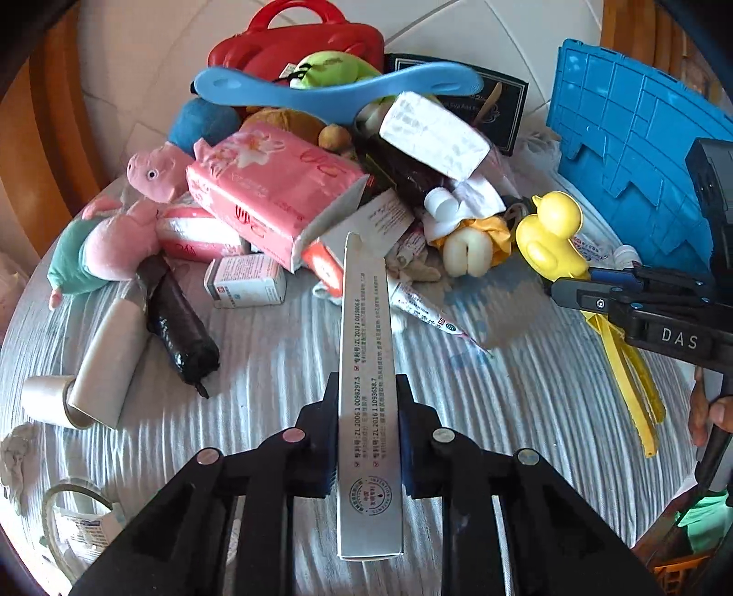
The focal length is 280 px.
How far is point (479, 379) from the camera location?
181 millimetres

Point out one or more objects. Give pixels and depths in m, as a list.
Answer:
- striped grey-white cloth (285, 366): 0.184 m
- long silver carton (369, 366): 0.099 m

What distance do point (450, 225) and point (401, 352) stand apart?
0.12 m

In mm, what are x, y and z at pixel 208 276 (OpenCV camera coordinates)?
(-123, -27, 197)

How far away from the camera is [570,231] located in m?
0.14

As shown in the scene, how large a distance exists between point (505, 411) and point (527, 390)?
0.087ft

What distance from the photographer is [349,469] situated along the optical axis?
0.244 feet

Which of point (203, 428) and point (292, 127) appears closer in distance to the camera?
point (203, 428)

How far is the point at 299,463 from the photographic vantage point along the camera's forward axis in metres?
0.07

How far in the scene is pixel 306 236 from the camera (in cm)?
16.9

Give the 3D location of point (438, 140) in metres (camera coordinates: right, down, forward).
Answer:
(0.061, -0.140, 0.196)

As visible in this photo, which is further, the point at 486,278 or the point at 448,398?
the point at 486,278

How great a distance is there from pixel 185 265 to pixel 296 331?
0.15 meters

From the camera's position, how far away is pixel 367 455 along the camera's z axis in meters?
0.08

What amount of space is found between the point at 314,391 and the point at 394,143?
201 millimetres

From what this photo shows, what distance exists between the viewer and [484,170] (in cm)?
24.7

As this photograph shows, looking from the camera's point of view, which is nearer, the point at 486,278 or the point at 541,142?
the point at 486,278

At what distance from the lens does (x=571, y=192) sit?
36.7 cm
